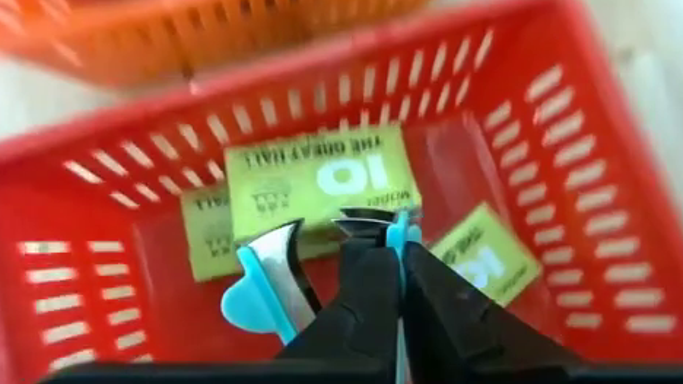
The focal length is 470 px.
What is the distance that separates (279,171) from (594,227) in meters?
0.103

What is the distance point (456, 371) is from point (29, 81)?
23.0 cm

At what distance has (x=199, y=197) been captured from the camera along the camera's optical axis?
179 mm

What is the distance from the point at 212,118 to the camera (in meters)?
0.147

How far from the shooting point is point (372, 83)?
6.28 inches

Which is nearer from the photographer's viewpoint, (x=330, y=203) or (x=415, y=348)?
(x=415, y=348)

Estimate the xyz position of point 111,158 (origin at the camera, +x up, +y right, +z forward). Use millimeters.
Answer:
(10, -71, 147)

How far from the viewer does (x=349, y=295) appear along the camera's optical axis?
0.078m

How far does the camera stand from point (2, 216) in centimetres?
12.7

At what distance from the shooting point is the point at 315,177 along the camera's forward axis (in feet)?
0.521

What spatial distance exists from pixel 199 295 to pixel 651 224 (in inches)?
6.05

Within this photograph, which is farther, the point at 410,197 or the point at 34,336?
the point at 410,197

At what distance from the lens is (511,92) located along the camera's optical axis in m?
0.170

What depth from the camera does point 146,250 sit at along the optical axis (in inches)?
7.24

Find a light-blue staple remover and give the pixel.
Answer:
[267, 289]

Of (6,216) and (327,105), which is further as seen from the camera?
(327,105)

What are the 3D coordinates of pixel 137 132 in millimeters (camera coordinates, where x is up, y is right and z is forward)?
(18, -60, 140)

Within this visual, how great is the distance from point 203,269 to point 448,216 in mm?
100
